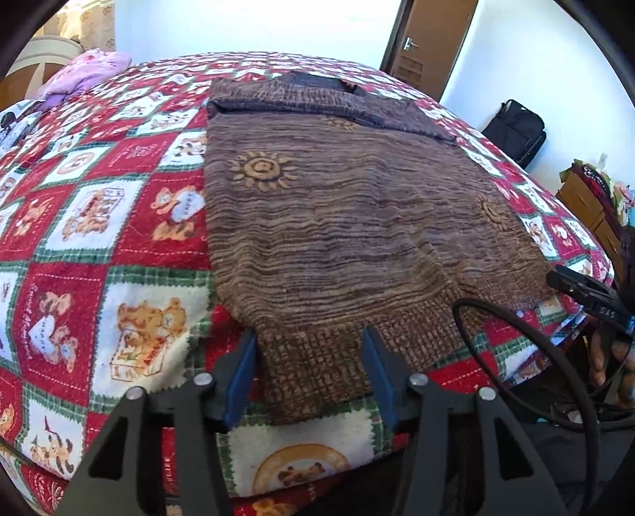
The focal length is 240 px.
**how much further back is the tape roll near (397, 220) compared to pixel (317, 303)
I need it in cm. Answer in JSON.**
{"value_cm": null}

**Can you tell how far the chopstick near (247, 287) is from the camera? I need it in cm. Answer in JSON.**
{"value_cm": null}

**depth of the brown knitted sweater near (337, 222)
I need it in cm. Answer in JSON.**
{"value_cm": 16.8}

